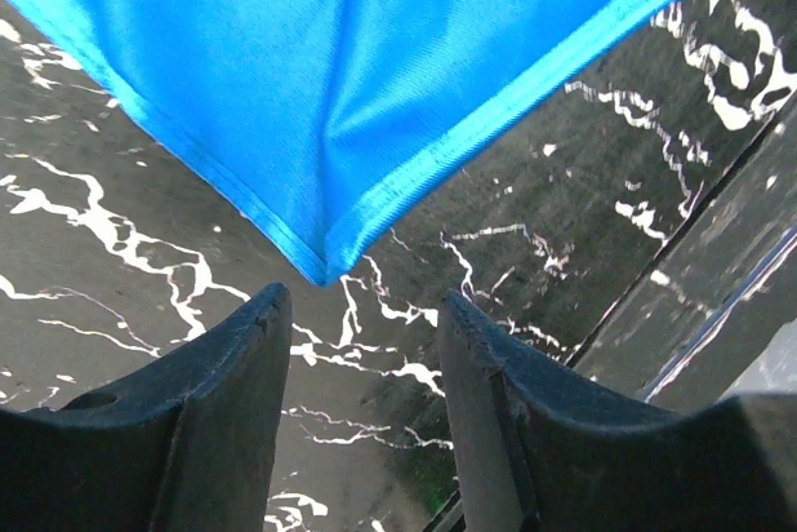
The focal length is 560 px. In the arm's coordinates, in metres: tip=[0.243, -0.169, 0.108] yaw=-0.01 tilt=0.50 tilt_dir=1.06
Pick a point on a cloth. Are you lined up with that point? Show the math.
Cloth: pixel (325, 47)
Spot straight below the gripper: (308, 178)
Offset right in the picture ~ 0.008 m
Offset up in the picture ~ 0.051 m
Picture right, in the arm's axes = (cos(yaw), sin(yaw)) = (cos(-0.01), sin(-0.01)) = (1.000, -0.010)
Picture up, in the arm's axes = (-sin(yaw), cos(yaw)) = (0.010, 1.000)
Move = offset right * picture right + offset up * picture up = 0.008 * (1.000, -0.010) + 0.051 * (0.010, 1.000) = (0.009, 0.051) m
Target = tip + move = (0.243, -0.169) + (0.009, 0.051) = (0.252, -0.118) m
Distance to move = sqrt(0.009**2 + 0.051**2) = 0.052 m
Lined up (within 0.02 m)? 0.052 >= 0.02, so no
